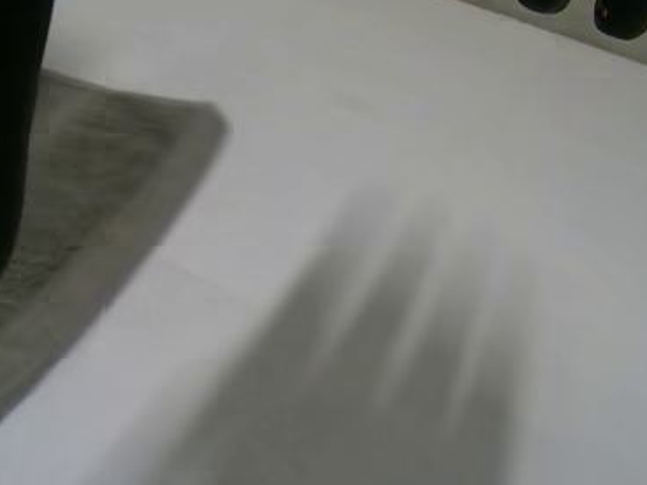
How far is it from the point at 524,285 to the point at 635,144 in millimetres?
226

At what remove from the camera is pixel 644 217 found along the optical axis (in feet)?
1.25

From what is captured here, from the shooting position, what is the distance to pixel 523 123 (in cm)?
44.3

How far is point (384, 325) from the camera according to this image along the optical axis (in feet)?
0.87

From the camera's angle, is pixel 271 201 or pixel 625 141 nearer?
pixel 271 201

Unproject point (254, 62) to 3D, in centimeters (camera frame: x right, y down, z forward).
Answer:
(-4.3, -11.2, 42.5)

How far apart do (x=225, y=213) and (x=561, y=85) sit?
1.166 feet

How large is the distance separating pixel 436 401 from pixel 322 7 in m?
0.39

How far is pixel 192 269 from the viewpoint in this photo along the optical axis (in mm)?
265

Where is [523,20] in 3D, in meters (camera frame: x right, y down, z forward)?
(0.201, -0.224, 0.686)

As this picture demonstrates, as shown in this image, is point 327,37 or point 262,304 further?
point 327,37

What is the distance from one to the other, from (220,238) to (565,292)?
15.2cm

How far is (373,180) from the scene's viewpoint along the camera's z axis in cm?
33.5

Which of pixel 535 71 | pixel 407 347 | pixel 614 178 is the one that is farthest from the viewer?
pixel 535 71

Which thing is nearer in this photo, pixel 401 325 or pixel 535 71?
pixel 401 325

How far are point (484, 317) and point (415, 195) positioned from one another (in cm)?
7.8

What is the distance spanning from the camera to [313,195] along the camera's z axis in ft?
1.03

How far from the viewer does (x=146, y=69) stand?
391 millimetres

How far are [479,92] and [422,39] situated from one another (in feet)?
0.33

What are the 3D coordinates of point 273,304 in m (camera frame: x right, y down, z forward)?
(-0.019, 0.023, 0.260)

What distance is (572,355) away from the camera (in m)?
0.27

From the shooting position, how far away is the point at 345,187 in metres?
0.33

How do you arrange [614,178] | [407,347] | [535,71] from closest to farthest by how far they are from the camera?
[407,347], [614,178], [535,71]
